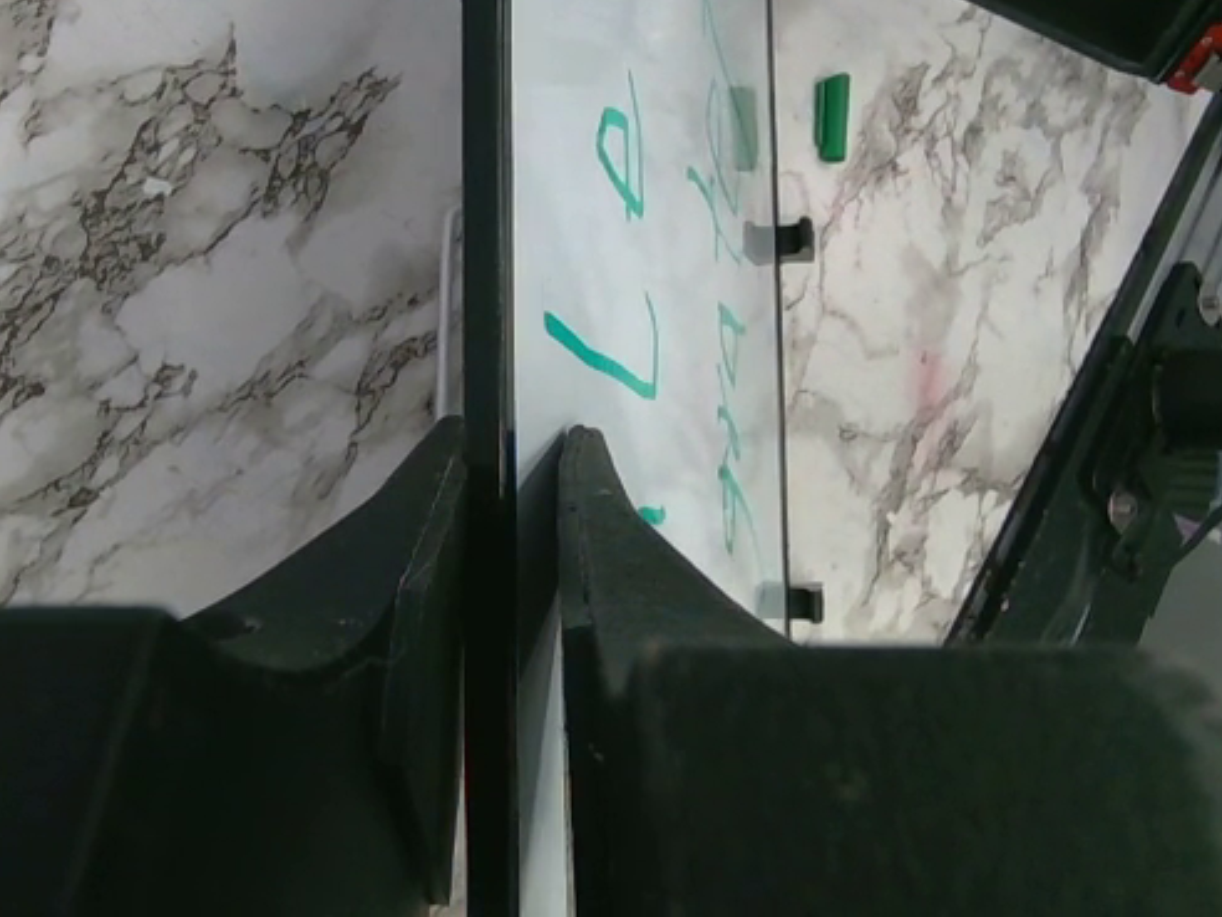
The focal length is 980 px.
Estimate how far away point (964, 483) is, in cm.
50.2
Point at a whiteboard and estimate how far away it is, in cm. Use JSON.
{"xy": [647, 301], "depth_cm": 19.5}
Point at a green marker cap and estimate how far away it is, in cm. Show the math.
Pixel: (833, 90)
Opposite edges: (832, 75), (832, 162)
Size in the image = 162 - 75 = 87 px
Physical size ≈ 4.2 cm
Depth = focal length · physical size / size in the image = 980 · 4.2 / 87 = 47.3 cm
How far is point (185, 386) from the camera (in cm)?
29.2
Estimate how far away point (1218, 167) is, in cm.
68.7
